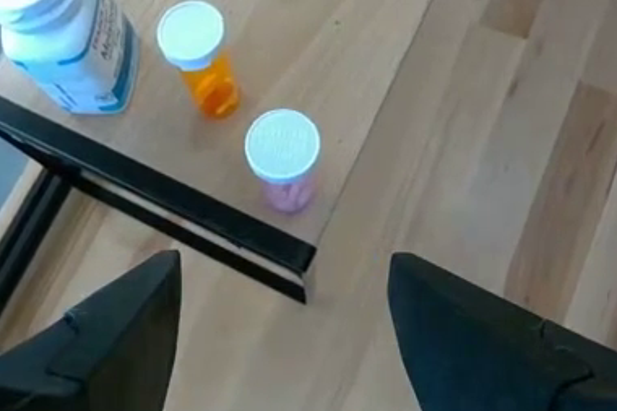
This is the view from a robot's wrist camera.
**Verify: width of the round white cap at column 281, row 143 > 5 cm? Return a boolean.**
False

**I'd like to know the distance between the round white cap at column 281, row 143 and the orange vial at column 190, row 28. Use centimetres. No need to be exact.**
6

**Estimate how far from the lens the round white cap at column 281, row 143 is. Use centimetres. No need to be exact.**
19

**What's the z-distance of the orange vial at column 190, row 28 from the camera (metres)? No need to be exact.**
0.20

